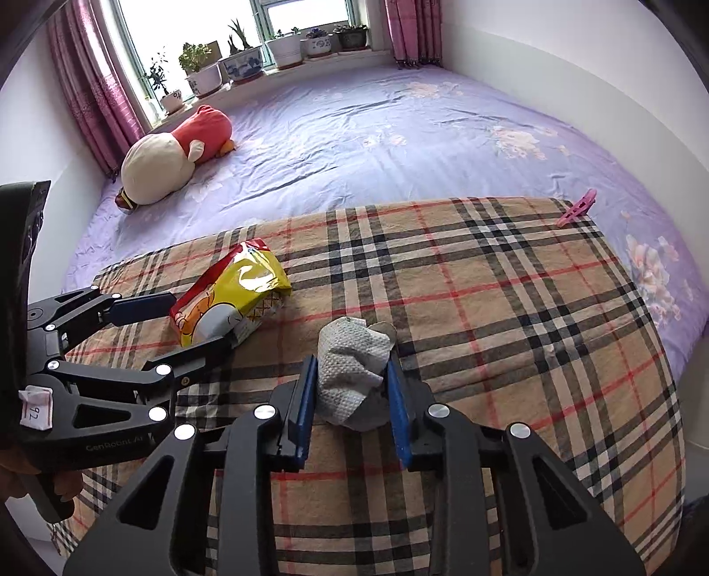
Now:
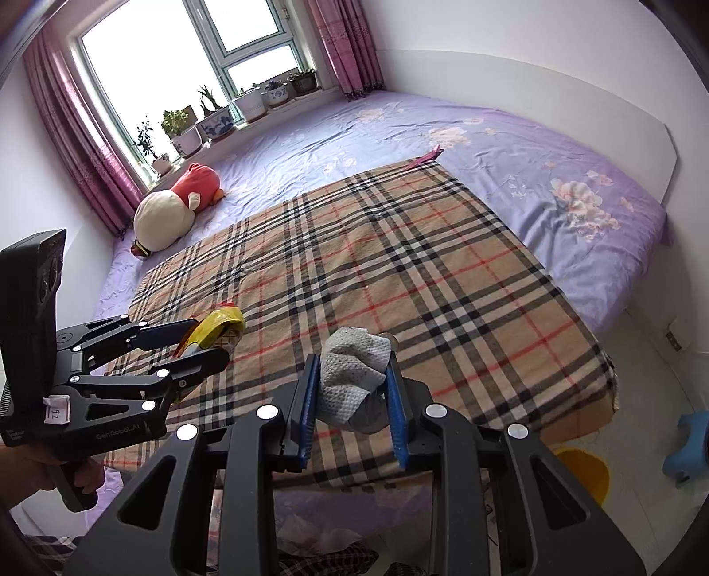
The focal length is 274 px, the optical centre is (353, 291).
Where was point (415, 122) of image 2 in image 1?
[478, 112]
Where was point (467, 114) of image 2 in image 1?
[538, 120]
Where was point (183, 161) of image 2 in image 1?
[196, 100]
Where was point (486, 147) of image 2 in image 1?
[561, 169]
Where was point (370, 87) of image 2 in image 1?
[425, 60]
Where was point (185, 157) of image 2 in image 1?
[199, 96]
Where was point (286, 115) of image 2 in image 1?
[325, 68]
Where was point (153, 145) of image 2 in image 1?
[165, 80]
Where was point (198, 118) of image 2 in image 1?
[223, 56]
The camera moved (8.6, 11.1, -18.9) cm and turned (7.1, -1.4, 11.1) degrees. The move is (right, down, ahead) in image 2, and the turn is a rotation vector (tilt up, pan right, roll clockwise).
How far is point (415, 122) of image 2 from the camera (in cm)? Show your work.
Same point in image 1: (478, 112)
Lens distortion: too large to triangulate
Depth by eye: about 108.8 cm
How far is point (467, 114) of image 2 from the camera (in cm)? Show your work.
Same point in image 1: (538, 120)
Lens distortion: too large to triangulate
Depth by eye: about 99.1 cm
